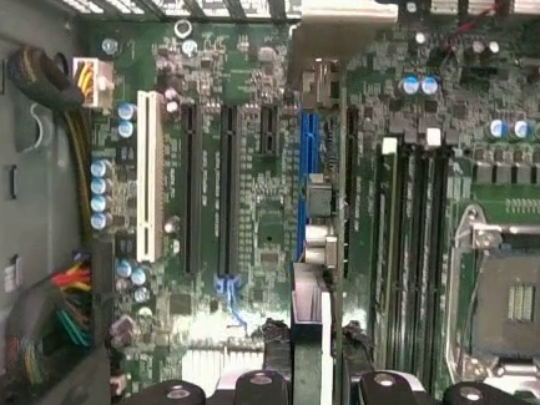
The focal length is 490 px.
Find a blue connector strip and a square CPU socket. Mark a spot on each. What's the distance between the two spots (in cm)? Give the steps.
Blue connector strip: at (307, 138), depth: about 24.7 cm
Square CPU socket: at (524, 302), depth: about 26.2 cm
Offset across the image: about 14.5 cm
Depth offset = 26.2 - 24.7 = 1.5 cm
Distance = sqrt(offset across the image^2 + depth offset^2) = sqrt(14.5^2 + 1.5^2) = 14.6 cm
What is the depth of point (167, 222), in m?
0.255
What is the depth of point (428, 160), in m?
0.250
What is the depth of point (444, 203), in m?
0.254
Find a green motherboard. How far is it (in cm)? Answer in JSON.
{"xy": [267, 222], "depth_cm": 26.1}
